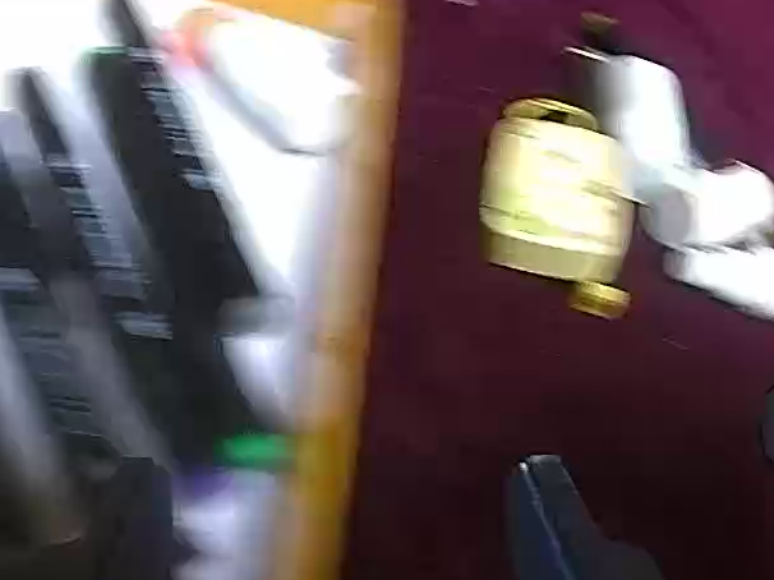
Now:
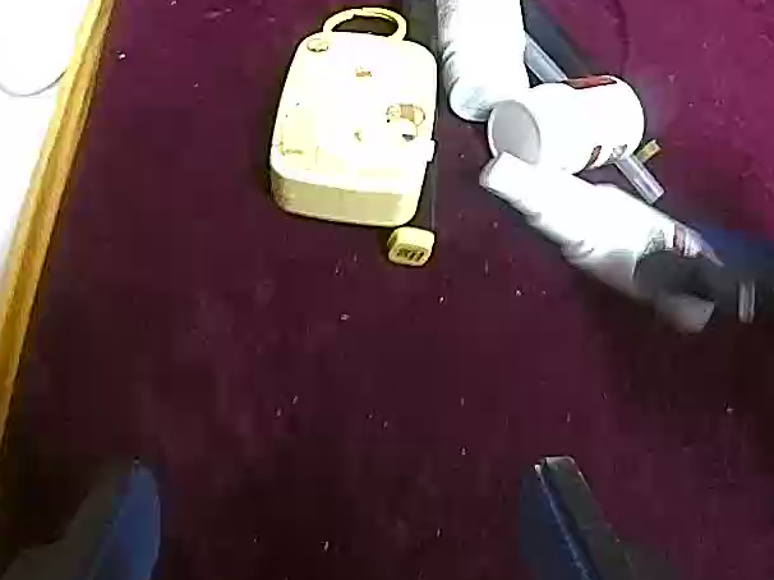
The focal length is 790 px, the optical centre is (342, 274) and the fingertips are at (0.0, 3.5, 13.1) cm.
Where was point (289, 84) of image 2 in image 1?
[490, 161]
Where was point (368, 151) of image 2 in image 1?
[577, 219]
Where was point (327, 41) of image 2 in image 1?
[523, 126]
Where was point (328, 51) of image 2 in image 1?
[527, 135]
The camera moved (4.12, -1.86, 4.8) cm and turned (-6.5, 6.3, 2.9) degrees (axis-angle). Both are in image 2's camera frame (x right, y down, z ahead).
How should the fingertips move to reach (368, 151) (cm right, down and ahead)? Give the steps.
Match in image 1: (577, 219)
Lens distortion: small
Without the rotation = (577, 219) rotated by (6.5, -6.3, -2.9) degrees = (483, 121)
Parallax in x = 483 - 368 = 115 px
Pixels from centre = 483 - 342 = 141 px
Depth = (focal length * move right - pixels from centre * move ahead) / parallax = (790 * 4.12 - 141 * 4.8) / 115 = (3254.8 - 676.8) / 115 = 2578 / 115 = 22.4 cm
Right of the camera = (x - centre x) * depth / focal length = (368 - 342) * 22.4 / 790 = 0.7 cm
Down from the camera = (y - centre y) * depth / focal length = (151 - 274) * 22.4 / 790 = -3.5 cm
From the fingertips = (right, down, depth) - fingertips = (0.7, -3.5, 22.4) - (0.0, 3.5, 13.1) = (0.7, -7.0, 9.3) cm
Between the fingers? no
